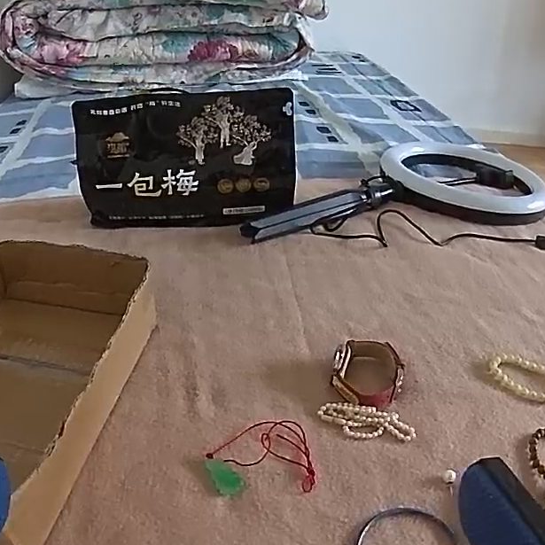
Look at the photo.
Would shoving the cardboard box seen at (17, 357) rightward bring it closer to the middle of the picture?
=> Yes.
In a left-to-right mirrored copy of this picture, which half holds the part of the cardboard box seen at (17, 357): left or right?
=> Right.
